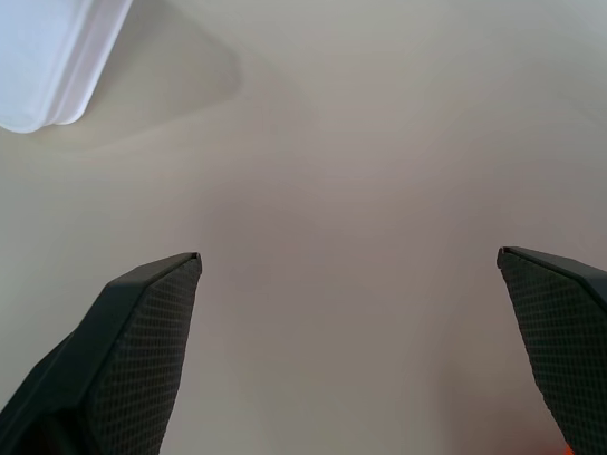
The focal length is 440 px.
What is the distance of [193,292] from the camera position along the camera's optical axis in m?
0.10

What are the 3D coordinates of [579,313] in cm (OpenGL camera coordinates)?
(4.5, -1.4, -7.0)

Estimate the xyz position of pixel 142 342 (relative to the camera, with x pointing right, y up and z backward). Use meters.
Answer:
(-0.025, -0.018, -0.070)

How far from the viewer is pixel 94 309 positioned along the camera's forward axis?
0.225 ft

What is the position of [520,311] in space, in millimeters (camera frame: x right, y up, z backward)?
(46, -18, -90)

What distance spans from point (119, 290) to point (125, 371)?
14mm

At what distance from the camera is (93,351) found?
0.202ft

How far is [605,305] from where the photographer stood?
66mm

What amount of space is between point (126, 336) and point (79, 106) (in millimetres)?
119

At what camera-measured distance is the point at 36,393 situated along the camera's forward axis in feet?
0.19

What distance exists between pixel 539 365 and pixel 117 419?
0.07 metres

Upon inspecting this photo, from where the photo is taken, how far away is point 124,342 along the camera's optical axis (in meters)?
0.06

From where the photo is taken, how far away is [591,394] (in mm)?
67

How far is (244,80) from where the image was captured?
0.18m

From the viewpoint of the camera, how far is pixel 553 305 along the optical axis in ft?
0.25
